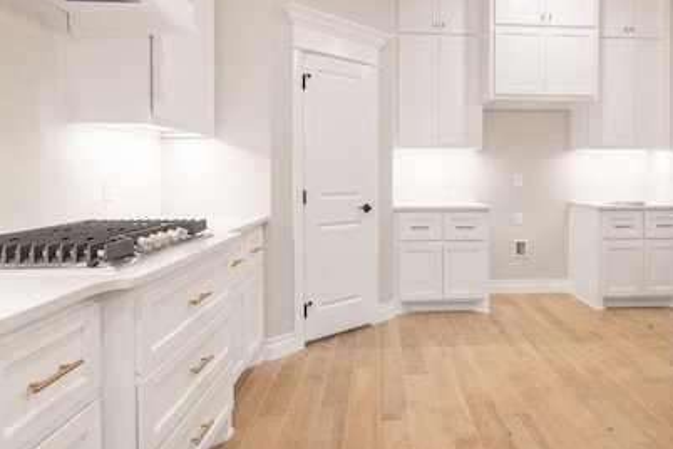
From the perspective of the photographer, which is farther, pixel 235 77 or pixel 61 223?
pixel 235 77

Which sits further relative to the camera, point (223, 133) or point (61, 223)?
point (223, 133)

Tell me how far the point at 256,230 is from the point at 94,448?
170 centimetres

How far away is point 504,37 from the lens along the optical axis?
3787 millimetres

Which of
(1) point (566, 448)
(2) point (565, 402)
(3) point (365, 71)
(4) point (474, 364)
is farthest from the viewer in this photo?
(3) point (365, 71)

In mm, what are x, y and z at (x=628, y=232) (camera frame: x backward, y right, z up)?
(-3819, 2569, -73)

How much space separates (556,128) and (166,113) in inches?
143

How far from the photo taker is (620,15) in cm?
388

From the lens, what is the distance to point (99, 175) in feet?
8.25

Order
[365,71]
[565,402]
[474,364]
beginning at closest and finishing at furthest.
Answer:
[565,402]
[474,364]
[365,71]

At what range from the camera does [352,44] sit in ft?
11.3

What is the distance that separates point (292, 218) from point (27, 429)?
2.19m

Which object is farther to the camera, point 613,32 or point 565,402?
point 613,32

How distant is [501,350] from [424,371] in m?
0.63

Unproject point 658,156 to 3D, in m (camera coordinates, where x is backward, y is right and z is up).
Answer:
(-4.15, 3.16, 0.66)

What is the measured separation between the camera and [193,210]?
124 inches

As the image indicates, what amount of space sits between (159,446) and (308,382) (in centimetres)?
132

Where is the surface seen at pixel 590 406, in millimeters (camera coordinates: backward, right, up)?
(-2345, 1310, -933)

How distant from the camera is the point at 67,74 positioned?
2.18m

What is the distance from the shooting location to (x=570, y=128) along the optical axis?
436 centimetres

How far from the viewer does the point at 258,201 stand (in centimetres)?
314

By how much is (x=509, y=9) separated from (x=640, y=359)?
291cm

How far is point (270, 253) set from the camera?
10.5 feet
